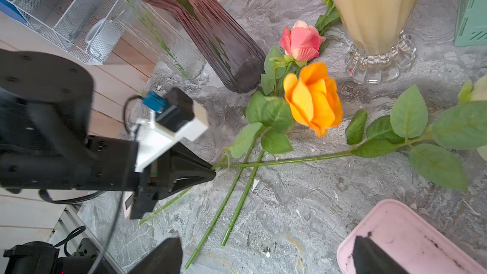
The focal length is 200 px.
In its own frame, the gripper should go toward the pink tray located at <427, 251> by 5.5in to the right and 3.1in down.
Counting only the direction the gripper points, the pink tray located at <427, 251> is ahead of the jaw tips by 2.1in.
